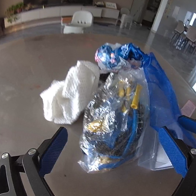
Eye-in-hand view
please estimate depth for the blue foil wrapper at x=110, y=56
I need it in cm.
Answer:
21.7 cm.
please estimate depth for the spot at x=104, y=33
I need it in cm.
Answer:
180.9 cm.
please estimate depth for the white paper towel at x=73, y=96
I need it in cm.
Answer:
14.3 cm.
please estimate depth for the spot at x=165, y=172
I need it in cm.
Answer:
12.6 cm.
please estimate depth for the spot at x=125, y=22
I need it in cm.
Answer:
227.4 cm.
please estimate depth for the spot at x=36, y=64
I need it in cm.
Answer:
26.9 cm.
